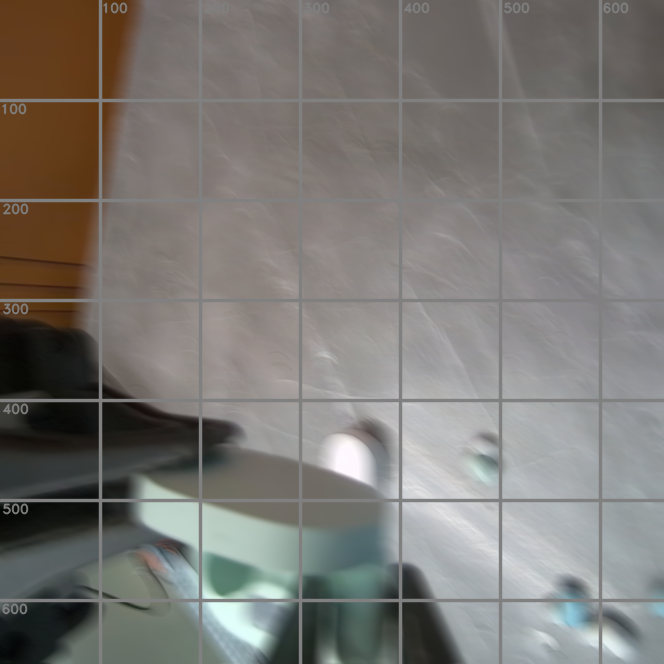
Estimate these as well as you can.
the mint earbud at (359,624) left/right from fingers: right 0.001 m
